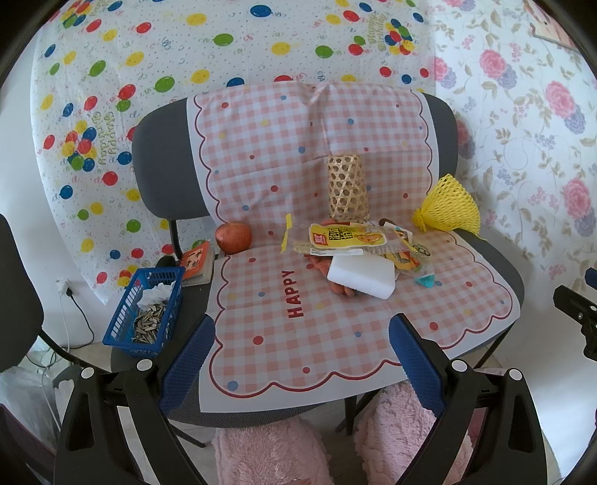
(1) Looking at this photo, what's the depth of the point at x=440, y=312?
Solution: 314 millimeters.
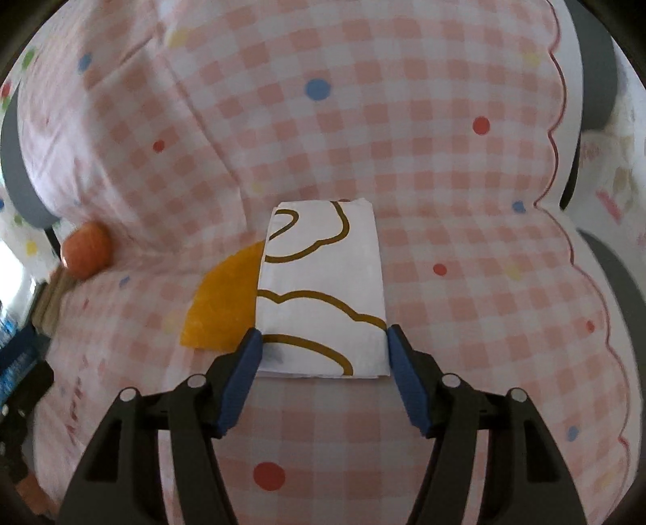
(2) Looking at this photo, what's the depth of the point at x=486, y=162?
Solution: 145 millimeters.
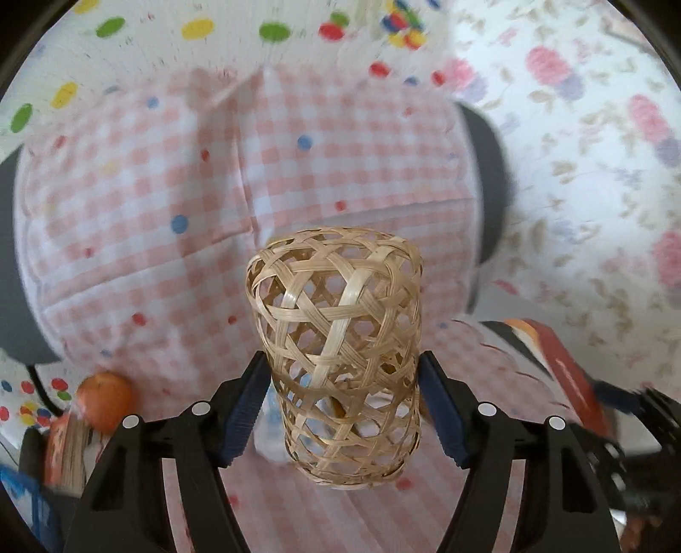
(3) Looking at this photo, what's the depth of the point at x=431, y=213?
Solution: 296 millimeters.
